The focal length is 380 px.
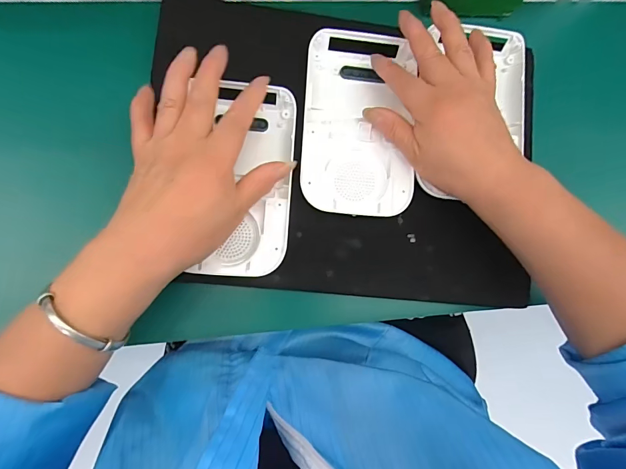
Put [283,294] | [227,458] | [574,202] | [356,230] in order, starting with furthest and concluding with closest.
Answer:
1. [283,294]
2. [356,230]
3. [574,202]
4. [227,458]

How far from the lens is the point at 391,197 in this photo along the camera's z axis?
0.320 meters

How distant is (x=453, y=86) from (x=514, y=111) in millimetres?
95

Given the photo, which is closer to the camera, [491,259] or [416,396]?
[416,396]

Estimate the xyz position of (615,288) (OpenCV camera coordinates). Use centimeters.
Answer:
(19.6, 3.5, 24.5)

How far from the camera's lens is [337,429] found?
23.4 cm

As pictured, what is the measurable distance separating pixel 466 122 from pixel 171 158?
0.210 meters

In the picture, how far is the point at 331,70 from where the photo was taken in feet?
1.094

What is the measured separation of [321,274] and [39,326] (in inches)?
7.75

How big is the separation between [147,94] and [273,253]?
150mm

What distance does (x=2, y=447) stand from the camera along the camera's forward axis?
0.207 metres

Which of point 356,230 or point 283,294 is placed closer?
point 356,230

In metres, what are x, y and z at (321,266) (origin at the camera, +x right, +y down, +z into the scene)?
(0.007, 0.028, 0.323)

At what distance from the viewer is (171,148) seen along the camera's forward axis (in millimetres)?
255

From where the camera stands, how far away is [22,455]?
0.709 feet

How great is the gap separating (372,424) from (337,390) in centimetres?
3.2

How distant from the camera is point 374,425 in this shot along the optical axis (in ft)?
0.779

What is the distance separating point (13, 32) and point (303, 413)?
0.815 metres

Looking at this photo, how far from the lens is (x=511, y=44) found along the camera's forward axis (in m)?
0.346

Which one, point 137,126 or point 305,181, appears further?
point 305,181

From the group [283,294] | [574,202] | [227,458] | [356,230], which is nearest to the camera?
[227,458]

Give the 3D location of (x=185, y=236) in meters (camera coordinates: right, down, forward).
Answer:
(-0.082, 0.001, 0.244)

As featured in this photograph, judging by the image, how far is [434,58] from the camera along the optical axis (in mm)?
293
